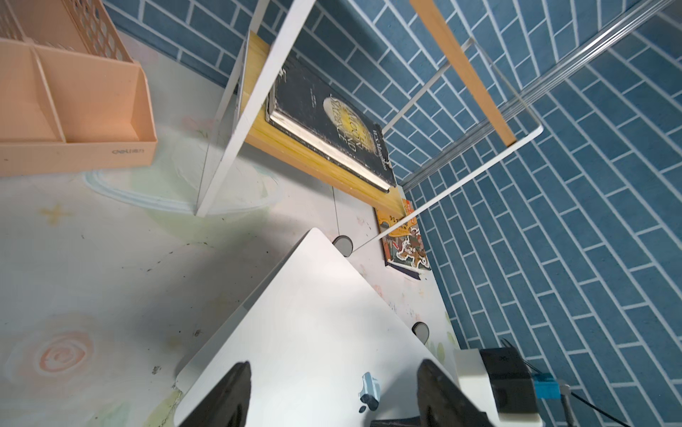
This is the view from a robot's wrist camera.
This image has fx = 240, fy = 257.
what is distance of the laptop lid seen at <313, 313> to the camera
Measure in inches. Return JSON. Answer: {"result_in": 9.6}
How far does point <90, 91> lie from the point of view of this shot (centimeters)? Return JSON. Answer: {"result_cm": 25.7}
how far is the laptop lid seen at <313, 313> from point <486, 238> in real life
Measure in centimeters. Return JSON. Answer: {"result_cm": 67.5}
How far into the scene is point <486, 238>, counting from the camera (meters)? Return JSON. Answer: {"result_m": 0.718}
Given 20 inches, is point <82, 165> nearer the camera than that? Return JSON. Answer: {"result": true}
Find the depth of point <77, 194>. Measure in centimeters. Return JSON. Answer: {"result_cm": 26.3}
